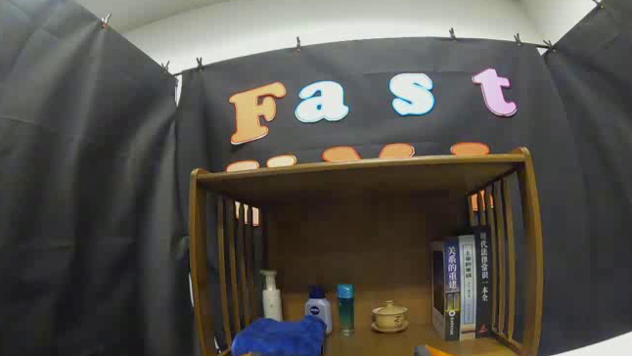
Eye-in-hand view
**Determine the distance from the spot at (474, 132) to the small lidded tea cup at (389, 316). (in cm)**
102.8cm.

**Say the depth of the small lidded tea cup at (389, 316). (in cm)**
69.2cm.

**Assess if the white pump bottle at (270, 294) is at a larger distance from the camera than the blue cloth at (281, 340). Return a boolean.**
True

**Of the two, the spot at (548, 333) and the slim teal bottle at (344, 308), which one is farther back?**
The spot at (548, 333).

**Tell me the distance from the viewpoint to the spot at (179, 293). (in cm)**
125.6cm.

**Find which of the spot at (167, 267) and the spot at (305, 106) lies farther from the camera.**
The spot at (305, 106).

**Tell me the distance between the camera and the spot at (474, 132). (in cm)**
130.7cm.

